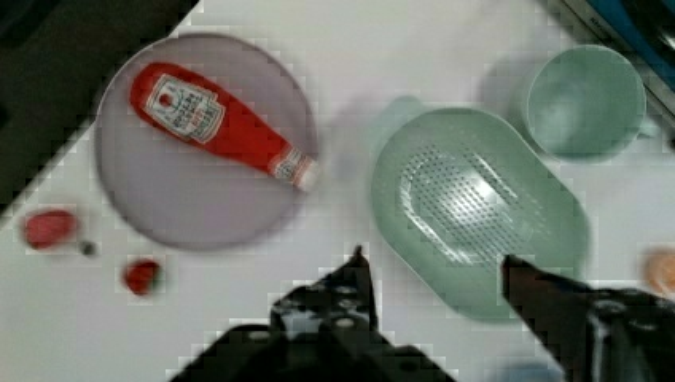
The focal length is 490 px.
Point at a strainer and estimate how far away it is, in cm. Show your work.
Position in the image: (472, 202)
Edge pixels: (414, 269), (537, 158)
Size in the image = √((537 - 414)² + (269 - 158)²) = 166 px
Physical size ≈ 17.5 cm
Distance = focal length · physical size / size in the image = 490 · 17.5 / 166 = 51.7 cm
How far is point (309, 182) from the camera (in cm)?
54.4
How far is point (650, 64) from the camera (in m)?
0.55
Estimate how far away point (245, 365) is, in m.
0.09
